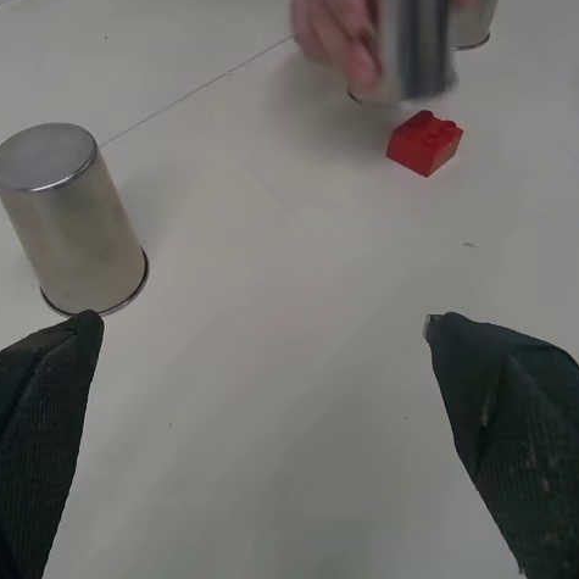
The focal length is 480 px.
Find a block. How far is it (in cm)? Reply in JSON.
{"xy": [424, 143], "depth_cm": 28.5}
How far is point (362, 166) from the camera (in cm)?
30.5
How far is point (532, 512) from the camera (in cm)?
6.7
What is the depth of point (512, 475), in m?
0.071
